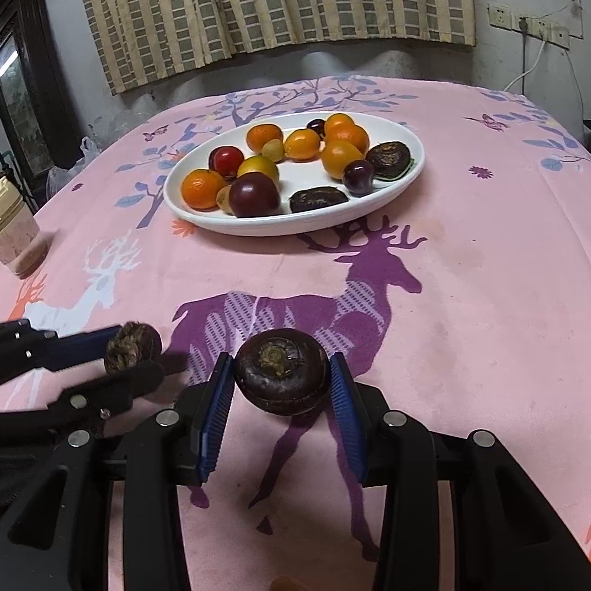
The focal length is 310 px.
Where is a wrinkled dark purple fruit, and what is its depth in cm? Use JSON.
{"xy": [281, 370], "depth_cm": 11.1}
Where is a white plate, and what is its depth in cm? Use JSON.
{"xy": [298, 175], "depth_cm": 29.4}
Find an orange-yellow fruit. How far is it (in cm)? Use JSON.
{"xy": [201, 186], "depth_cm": 25.5}
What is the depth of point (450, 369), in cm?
13.7
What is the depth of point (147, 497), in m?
0.048
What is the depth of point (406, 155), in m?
0.239
